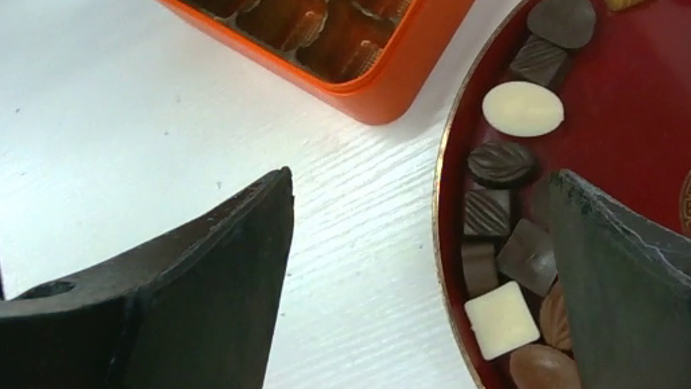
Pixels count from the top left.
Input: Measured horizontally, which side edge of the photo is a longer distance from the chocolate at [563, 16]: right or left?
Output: left
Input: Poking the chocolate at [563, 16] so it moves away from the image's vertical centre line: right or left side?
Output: left
